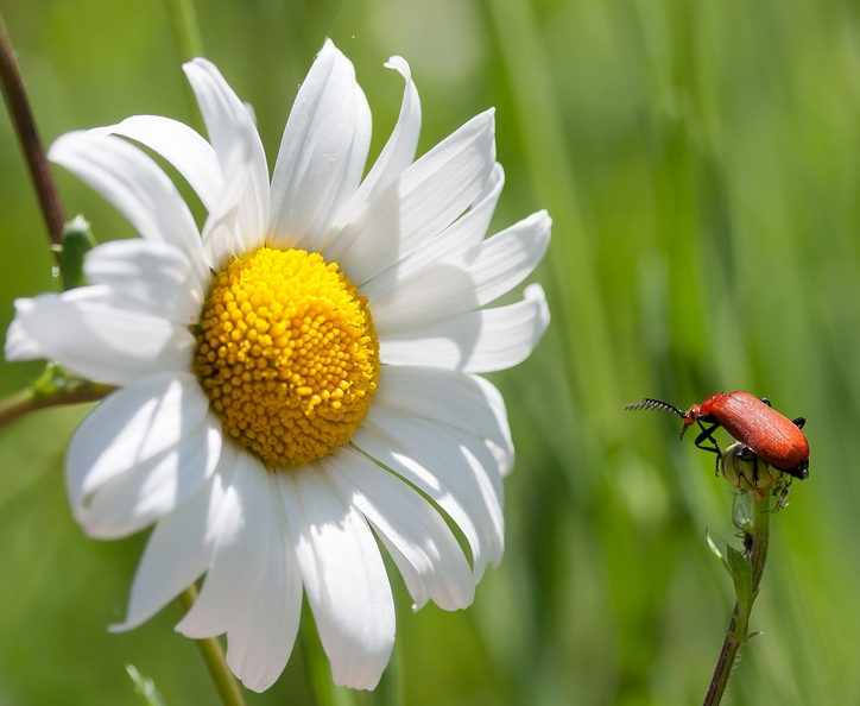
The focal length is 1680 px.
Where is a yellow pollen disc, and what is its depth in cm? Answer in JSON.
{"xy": [286, 354], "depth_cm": 12.8}
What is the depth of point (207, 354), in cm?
12.4
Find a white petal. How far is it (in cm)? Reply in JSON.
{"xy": [340, 578], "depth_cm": 12.5}
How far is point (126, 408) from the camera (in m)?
0.111
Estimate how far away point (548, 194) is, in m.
0.189
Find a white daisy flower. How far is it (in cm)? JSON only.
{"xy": [296, 365], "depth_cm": 13.0}
